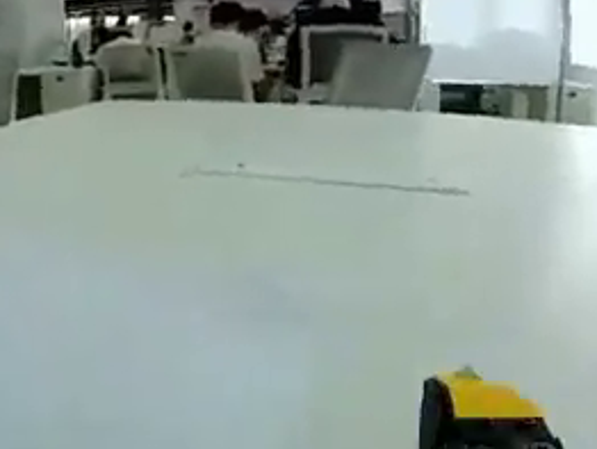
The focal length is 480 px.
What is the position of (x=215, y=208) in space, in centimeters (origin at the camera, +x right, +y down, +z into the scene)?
(-6.8, -1.3, 38.7)

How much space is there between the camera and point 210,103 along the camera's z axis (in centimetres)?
101.6

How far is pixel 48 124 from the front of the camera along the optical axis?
0.752 m

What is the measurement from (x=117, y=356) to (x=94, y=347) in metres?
0.013

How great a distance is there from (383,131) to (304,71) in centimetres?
164.8

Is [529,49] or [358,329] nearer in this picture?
[358,329]

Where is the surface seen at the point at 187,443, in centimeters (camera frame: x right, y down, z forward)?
(-3.3, 7.7, 15.1)

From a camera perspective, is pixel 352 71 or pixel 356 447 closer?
pixel 356 447

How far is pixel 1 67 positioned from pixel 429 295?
2.518 meters

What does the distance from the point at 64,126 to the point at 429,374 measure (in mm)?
738

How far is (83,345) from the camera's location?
19.5 centimetres

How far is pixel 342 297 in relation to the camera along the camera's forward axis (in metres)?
0.261

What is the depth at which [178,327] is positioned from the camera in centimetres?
22.1

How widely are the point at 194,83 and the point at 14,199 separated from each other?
2234 millimetres

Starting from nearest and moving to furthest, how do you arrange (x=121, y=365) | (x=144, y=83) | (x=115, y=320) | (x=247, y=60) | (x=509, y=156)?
(x=121, y=365)
(x=115, y=320)
(x=509, y=156)
(x=247, y=60)
(x=144, y=83)

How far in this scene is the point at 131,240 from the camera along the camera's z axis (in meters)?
0.313

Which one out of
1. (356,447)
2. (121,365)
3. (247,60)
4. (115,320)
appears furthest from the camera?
(247,60)

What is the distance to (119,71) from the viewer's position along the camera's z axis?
10.884 feet

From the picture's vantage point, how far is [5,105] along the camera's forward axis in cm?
199.0

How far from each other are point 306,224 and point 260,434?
21.6 cm

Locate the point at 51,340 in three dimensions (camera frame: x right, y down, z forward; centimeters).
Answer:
(-10.9, 5.6, 19.4)

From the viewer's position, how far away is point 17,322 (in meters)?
0.202

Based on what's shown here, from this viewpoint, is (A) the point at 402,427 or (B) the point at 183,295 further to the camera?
(B) the point at 183,295
